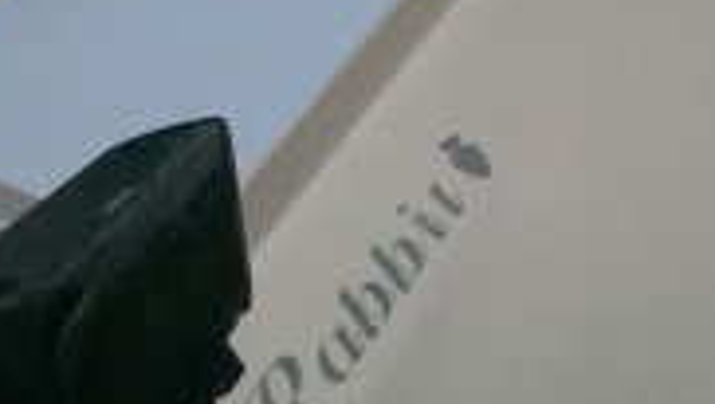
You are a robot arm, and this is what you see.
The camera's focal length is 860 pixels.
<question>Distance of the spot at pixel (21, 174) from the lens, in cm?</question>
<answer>31.4cm</answer>
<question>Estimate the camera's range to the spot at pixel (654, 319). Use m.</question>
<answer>0.168m</answer>
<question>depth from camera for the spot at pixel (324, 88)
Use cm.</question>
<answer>24.9cm</answer>
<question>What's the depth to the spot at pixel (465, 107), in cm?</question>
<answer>23.4cm</answer>
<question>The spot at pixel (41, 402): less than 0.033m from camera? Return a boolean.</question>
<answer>false</answer>
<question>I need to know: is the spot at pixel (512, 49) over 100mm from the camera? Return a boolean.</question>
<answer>true</answer>
